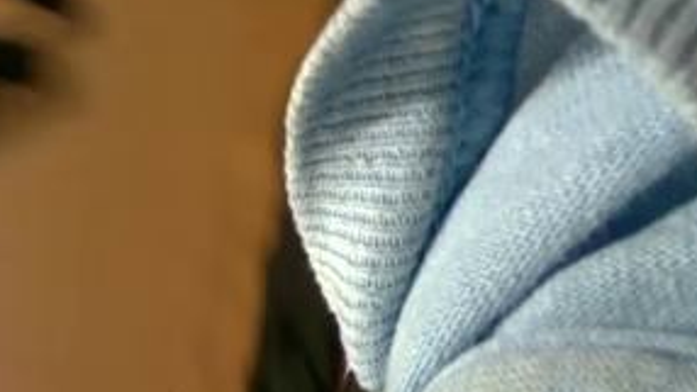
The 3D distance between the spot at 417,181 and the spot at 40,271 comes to 30 inches.
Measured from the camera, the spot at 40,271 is 31 inches away.
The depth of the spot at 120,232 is 32 inches.
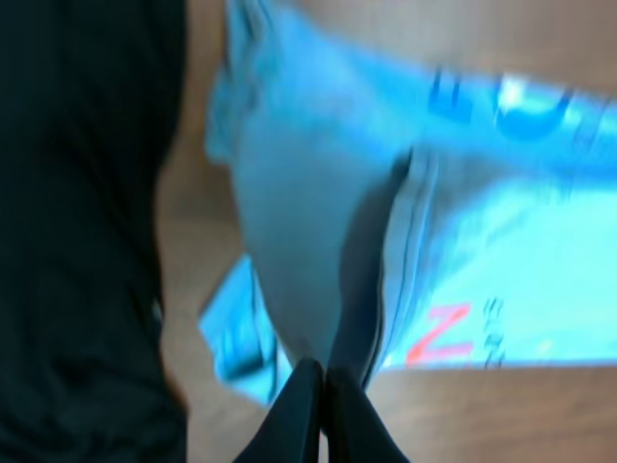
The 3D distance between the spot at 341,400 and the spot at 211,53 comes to 10 inches.
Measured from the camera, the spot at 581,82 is 11 inches away.
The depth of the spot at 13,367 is 12 inches.
